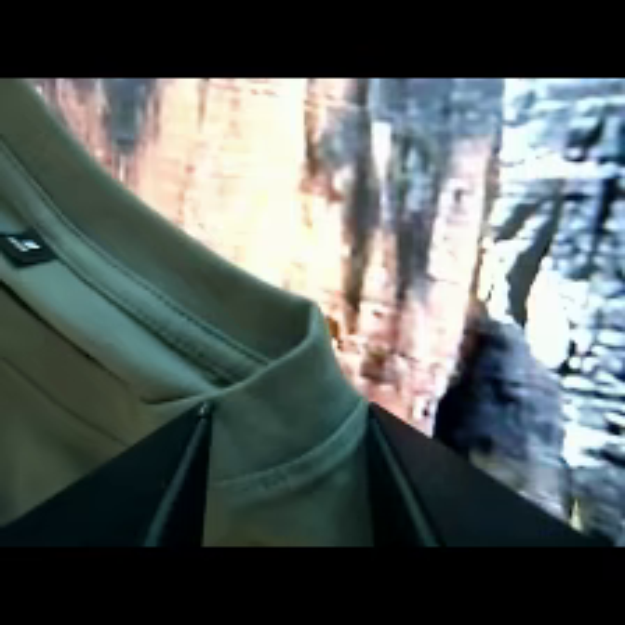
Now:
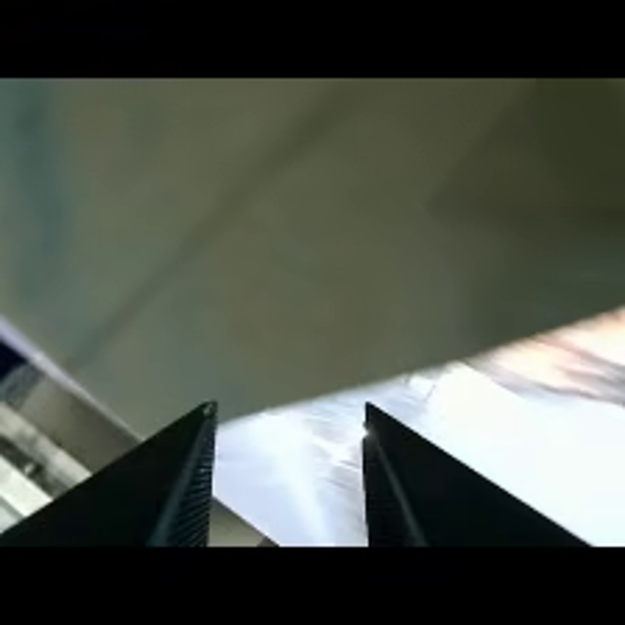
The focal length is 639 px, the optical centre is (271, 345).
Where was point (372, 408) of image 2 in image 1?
on the gripper
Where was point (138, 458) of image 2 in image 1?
on the gripper
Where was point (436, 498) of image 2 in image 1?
on the gripper
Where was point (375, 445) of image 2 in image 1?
on the gripper
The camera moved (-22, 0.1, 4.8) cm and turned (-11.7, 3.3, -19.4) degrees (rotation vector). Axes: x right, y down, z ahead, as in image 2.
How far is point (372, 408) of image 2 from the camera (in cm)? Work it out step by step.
Same point in image 1: it moves with the camera, so can't triangulate
Estimated depth ≈ 16.4 cm
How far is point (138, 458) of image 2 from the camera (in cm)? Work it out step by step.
Same point in image 1: it moves with the camera, so can't triangulate
Estimated depth ≈ 12.7 cm
